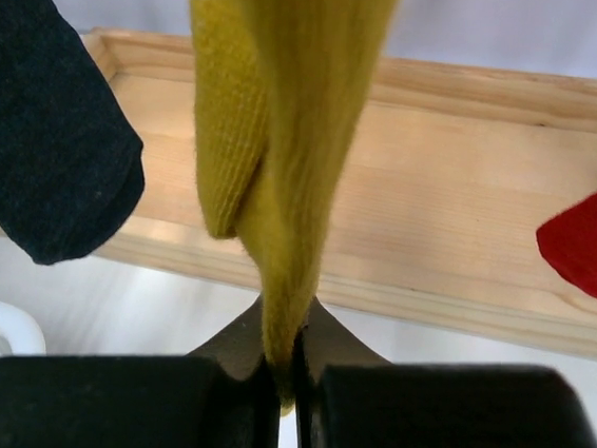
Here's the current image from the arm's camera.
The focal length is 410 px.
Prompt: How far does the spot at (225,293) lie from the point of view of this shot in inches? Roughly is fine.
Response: The depth is 12 inches.

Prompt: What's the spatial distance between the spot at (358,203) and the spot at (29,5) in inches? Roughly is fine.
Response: Somewhere around 10 inches.

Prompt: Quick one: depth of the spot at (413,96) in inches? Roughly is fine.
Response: I'd say 16 inches.

